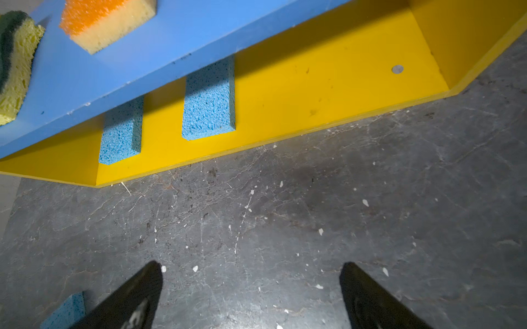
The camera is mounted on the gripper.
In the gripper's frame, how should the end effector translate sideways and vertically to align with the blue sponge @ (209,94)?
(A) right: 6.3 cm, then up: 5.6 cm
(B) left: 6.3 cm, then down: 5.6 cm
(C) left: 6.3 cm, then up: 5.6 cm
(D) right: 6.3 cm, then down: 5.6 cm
(C) left: 6.3 cm, then up: 5.6 cm
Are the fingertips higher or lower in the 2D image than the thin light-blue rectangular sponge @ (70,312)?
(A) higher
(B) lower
(A) higher
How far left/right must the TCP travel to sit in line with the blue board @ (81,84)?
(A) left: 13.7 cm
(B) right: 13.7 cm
(A) left: 13.7 cm
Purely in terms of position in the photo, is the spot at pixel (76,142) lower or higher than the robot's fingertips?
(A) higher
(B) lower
(A) higher
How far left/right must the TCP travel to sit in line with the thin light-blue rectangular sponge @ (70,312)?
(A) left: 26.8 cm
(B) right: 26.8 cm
(A) left: 26.8 cm
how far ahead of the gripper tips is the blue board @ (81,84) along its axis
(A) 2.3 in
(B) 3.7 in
(B) 3.7 in
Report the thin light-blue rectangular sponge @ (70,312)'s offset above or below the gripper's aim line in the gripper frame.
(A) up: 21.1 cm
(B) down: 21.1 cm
(B) down: 21.1 cm
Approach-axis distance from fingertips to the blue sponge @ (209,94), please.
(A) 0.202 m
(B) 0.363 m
(A) 0.202 m
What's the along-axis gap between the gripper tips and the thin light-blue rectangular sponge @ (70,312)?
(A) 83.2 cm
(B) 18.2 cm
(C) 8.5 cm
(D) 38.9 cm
(C) 8.5 cm
